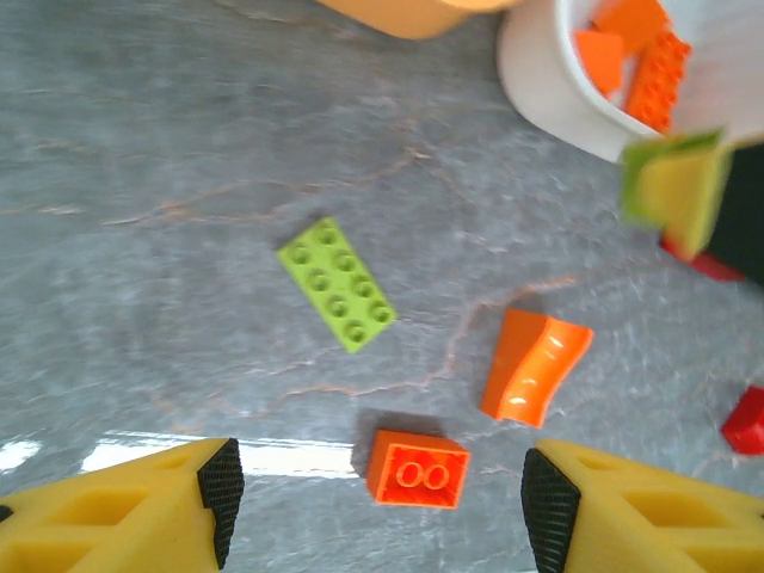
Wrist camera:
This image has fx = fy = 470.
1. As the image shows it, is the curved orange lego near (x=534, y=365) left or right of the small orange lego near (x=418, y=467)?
Right
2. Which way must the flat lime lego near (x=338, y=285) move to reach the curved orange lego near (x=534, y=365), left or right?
Right
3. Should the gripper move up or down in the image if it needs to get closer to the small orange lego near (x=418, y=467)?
Down
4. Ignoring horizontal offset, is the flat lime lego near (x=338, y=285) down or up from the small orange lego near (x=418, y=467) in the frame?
Up
